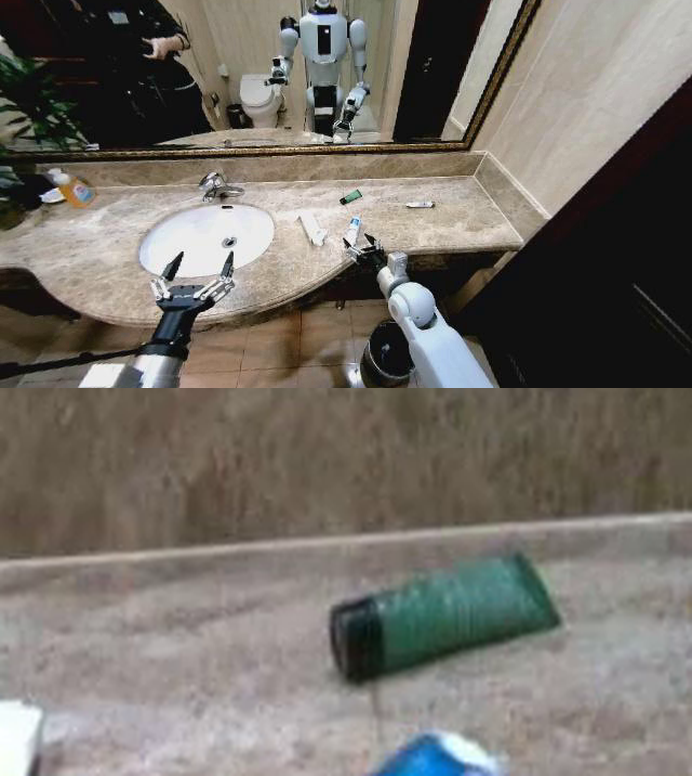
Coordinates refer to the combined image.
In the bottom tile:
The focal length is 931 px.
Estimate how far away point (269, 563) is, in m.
0.53
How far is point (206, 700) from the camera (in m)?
0.41
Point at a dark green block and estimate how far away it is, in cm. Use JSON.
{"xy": [442, 615], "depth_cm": 40.0}
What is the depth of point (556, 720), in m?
0.35
